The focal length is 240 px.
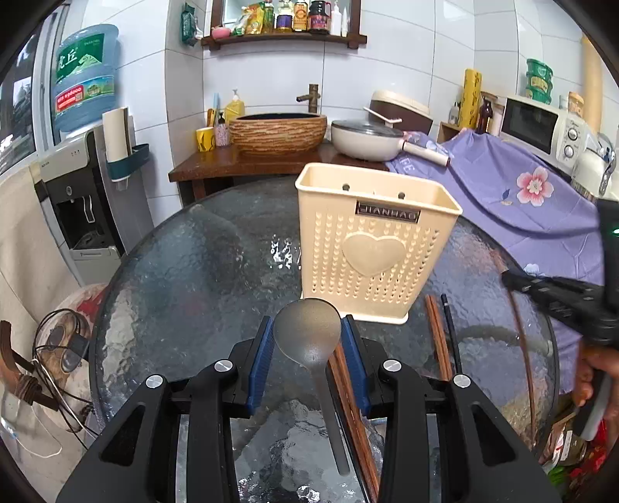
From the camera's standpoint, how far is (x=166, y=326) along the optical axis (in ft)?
0.814

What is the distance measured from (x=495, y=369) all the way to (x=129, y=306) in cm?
49.9

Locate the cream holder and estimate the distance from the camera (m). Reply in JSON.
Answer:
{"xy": [371, 248], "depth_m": 0.202}

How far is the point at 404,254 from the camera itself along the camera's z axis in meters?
0.202

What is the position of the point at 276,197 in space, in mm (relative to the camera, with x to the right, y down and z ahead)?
(-74, -142, 522)

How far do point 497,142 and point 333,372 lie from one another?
1103mm

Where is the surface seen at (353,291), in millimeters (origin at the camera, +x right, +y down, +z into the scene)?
(47, 33, 246)

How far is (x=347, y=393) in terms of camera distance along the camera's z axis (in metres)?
0.196

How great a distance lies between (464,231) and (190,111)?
3.616 ft

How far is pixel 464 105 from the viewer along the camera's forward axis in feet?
2.750

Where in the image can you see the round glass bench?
(201,271)

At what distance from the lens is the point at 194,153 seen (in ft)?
2.928

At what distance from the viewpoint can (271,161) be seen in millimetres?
753

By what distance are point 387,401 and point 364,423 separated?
0.488 ft

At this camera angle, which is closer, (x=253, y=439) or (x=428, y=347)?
(x=253, y=439)

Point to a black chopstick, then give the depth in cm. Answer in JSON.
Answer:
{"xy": [451, 333], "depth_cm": 25.4}

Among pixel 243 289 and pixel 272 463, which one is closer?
pixel 272 463

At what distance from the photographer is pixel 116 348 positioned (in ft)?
0.685

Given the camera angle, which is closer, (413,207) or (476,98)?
(413,207)

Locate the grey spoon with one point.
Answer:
[308, 335]

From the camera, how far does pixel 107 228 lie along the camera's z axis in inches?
22.87
